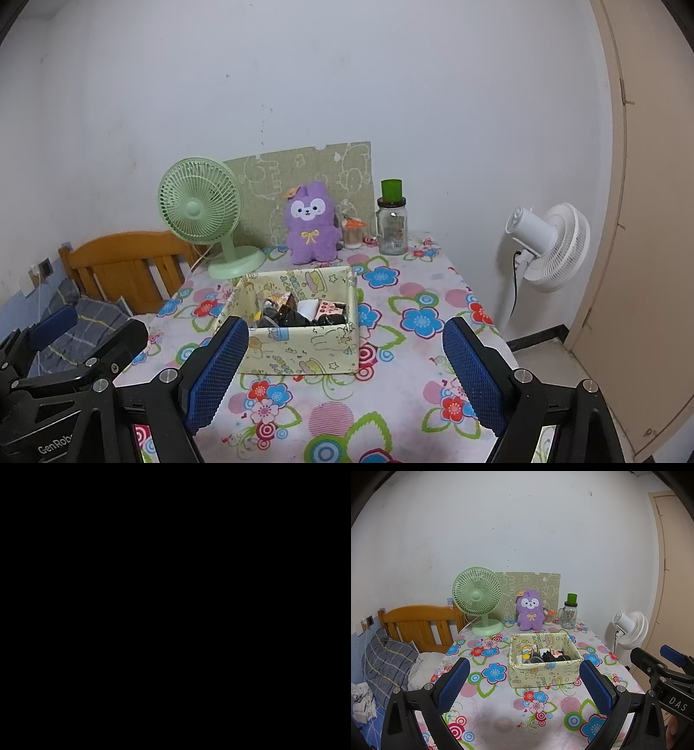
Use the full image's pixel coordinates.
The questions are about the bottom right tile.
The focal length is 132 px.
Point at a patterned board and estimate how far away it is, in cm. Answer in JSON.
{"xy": [544, 585], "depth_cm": 74.7}
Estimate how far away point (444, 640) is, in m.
0.799
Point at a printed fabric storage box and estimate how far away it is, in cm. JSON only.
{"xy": [545, 665], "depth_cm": 31.3}
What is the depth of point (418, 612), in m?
0.694
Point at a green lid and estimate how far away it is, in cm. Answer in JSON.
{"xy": [571, 599], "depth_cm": 64.9}
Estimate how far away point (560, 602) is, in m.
0.795
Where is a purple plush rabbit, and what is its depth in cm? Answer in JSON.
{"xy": [530, 610], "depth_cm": 67.4}
